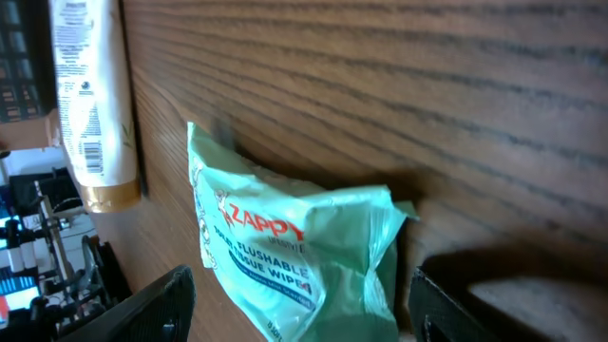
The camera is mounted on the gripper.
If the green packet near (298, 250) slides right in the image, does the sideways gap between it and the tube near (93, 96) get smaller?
no
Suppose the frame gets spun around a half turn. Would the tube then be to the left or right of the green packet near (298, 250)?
right
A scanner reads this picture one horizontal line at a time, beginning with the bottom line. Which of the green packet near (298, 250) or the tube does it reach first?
the green packet
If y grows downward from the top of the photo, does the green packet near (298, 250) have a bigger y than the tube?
yes
